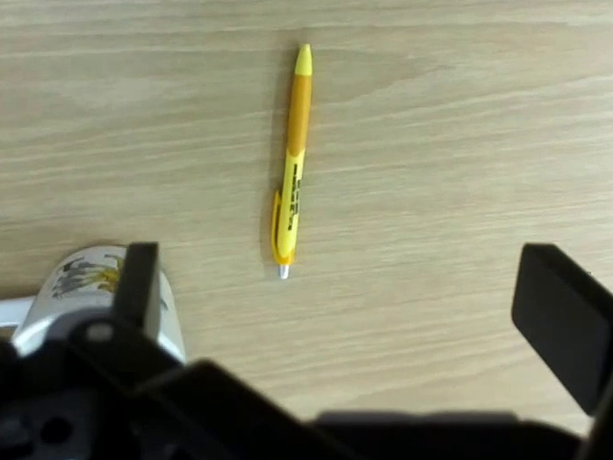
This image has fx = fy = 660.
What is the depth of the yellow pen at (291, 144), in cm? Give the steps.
Real size ≈ 13.2 cm
Opposite edges: (279, 271), (302, 44)
Size in pixels = √((302 − 279)² + (271 − 44)²) = 228 px
Depth = focal length × real size / size in pixels = 660 × 13.2 / 228 = 38.2 cm
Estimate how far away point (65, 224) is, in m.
0.378
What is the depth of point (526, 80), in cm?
36.5
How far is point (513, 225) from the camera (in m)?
0.400
